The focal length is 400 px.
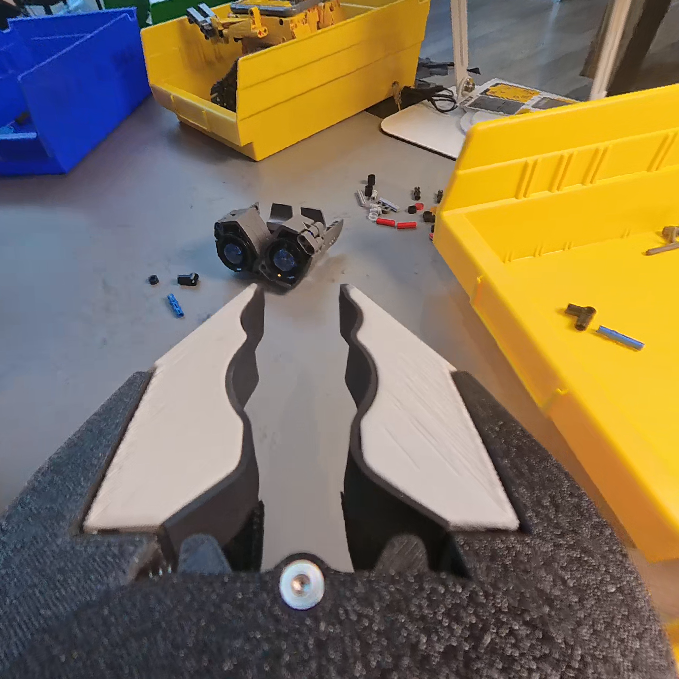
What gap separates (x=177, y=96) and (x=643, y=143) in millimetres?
446

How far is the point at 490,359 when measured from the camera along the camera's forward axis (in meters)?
0.253

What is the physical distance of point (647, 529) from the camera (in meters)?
0.156

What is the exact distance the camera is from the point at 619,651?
0.176 feet

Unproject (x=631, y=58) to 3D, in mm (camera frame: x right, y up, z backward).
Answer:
(1198, 1166, -1711)

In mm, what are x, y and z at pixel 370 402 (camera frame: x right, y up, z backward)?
(6, -14, -90)

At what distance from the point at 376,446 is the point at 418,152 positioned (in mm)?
414

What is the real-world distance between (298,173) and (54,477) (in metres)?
0.397

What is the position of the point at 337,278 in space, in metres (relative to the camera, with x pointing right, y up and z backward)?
(-0.003, 0.048, -0.305)

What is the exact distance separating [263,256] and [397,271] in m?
0.103

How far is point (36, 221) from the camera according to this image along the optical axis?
0.376 meters

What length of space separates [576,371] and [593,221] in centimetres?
16.5

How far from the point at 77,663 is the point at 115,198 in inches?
17.78

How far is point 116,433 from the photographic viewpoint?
0.075 meters

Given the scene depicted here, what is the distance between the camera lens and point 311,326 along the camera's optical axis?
0.275 m

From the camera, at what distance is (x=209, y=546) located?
0.191 feet

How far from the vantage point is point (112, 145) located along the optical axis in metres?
0.479

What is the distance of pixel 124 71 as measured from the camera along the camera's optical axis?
0.523 meters
